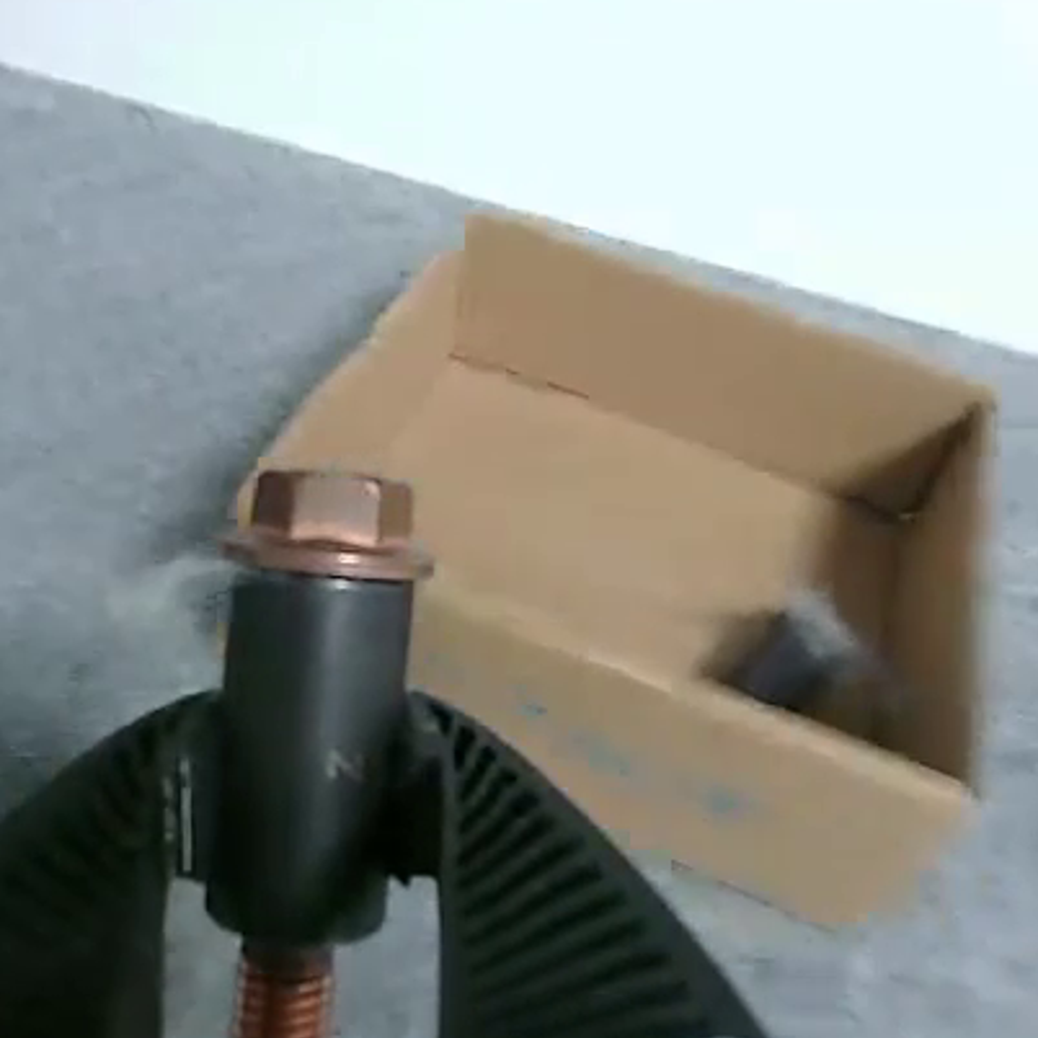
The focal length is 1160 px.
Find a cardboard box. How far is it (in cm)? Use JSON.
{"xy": [641, 453], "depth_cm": 35.9}
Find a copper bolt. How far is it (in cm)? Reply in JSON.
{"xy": [280, 1026], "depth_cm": 11.0}
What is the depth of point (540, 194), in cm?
46.3
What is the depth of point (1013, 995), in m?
0.237
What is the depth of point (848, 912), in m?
0.237
